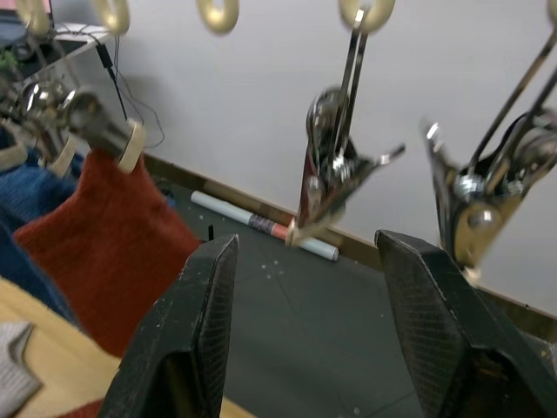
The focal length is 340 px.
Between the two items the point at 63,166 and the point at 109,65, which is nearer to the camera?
the point at 63,166

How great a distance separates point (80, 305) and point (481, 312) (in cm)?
18.4

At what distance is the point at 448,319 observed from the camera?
6.2 cm

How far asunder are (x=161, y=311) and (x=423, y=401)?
0.06 meters

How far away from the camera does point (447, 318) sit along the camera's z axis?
62 mm

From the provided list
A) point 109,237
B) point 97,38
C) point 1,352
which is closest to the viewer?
point 109,237

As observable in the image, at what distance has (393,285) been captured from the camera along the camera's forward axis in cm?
9.2

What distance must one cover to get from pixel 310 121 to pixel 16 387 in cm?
29.9

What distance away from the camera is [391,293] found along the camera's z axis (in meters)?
0.10

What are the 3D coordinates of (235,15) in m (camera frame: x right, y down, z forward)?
(-0.014, -0.060, 0.108)

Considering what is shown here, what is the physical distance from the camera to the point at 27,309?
0.31m

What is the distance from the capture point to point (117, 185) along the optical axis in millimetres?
158

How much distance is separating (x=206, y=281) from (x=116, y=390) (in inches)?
0.96

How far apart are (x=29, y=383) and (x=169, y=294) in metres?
0.27

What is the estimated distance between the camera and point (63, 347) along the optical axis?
284 millimetres

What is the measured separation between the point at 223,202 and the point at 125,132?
113.4cm

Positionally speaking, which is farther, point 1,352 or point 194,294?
point 1,352

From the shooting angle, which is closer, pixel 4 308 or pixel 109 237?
pixel 109 237

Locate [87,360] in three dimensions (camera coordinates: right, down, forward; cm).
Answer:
(-15.7, 12.7, 27.6)

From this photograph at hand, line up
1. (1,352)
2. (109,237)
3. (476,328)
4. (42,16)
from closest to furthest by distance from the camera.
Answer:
(476,328), (42,16), (109,237), (1,352)

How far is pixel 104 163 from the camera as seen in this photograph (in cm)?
15.0

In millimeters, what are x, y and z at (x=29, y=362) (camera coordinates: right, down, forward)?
(-203, 127, 272)

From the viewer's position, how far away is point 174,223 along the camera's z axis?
0.621 ft
